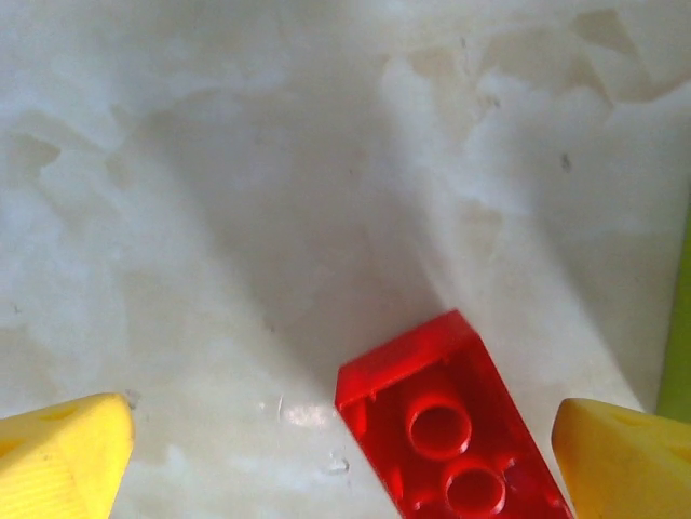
[INFO] Euclidean the red lego at (448, 427)–the point at (405, 360): 16 mm
[INFO] depth to the point at (476, 204): 99 mm
[INFO] range the point at (476, 204) to the point at (566, 191): 21 mm
[INFO] the red lego at (448, 427) distance to camera: 88 mm
[INFO] depth of the point at (566, 191): 97 mm
